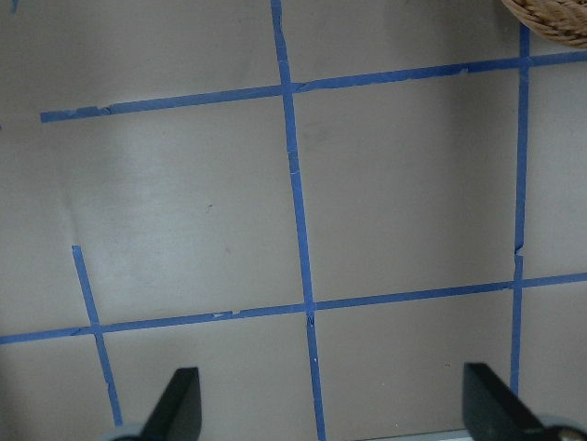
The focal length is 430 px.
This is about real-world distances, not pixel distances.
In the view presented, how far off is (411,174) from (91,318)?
38.9 centimetres

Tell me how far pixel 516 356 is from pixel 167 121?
1.563 ft

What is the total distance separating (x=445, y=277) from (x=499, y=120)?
0.578 ft

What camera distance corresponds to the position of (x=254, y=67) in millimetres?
421

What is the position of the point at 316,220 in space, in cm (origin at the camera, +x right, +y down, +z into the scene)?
(2.5, -0.1, 46.3)

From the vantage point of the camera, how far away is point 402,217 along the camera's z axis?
463 millimetres

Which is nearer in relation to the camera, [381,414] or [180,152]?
[180,152]

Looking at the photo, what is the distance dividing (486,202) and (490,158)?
0.153ft

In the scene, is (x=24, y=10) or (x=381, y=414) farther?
(x=381, y=414)

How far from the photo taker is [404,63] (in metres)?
0.421

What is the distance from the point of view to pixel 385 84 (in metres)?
0.426

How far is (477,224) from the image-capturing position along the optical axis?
466 mm

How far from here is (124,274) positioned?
0.479 meters

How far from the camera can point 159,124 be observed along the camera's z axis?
43.5cm

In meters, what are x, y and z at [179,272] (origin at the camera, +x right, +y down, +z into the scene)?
(-0.126, 0.057, 0.478)

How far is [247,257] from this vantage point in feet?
1.556

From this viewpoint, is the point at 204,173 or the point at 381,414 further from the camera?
the point at 381,414

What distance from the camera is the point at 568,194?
1.503ft

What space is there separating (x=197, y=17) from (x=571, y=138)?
39.4 centimetres

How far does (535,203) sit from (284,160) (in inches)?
10.71

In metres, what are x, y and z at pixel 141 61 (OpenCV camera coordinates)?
(-0.147, -0.154, 0.419)
